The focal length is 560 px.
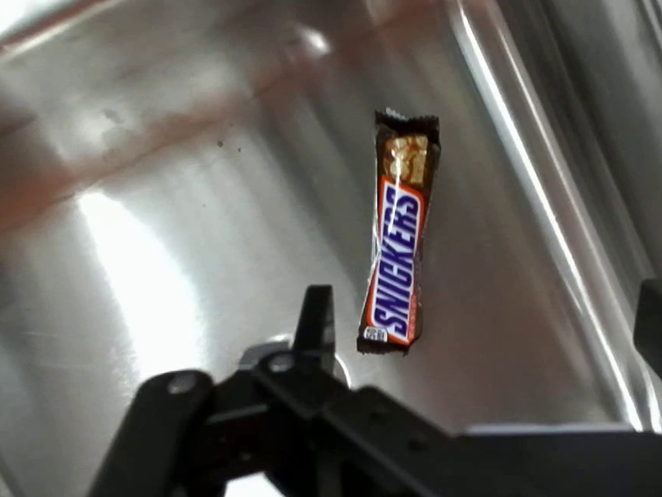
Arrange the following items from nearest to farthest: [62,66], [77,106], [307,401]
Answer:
[307,401] → [62,66] → [77,106]

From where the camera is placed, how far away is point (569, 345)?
0.299 metres

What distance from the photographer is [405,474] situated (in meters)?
0.077

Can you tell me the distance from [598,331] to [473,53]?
16.0 cm

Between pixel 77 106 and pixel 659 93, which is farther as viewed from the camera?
pixel 77 106

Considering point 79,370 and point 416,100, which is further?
point 79,370

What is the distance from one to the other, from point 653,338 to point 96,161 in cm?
27.1

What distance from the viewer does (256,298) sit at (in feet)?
1.035

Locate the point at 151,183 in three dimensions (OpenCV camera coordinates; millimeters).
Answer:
(-95, -34, 308)

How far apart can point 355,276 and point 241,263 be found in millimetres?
63

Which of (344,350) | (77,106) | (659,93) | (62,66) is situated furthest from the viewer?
(344,350)

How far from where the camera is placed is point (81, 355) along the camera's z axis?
0.325 metres

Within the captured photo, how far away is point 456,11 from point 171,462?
0.822 feet

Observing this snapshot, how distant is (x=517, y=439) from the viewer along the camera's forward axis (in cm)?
9.1

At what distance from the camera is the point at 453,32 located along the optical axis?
0.909 feet

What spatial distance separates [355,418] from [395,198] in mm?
209

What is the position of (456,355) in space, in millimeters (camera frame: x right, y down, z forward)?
(70, 60, 311)

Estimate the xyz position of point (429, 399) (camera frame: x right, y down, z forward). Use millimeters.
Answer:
(56, 86, 318)

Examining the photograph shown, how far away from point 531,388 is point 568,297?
2.23 inches

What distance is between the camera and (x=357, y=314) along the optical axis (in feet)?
1.027

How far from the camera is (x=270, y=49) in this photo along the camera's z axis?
0.932 ft

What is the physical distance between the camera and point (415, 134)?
285 millimetres

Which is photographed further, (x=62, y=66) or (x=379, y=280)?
(x=379, y=280)
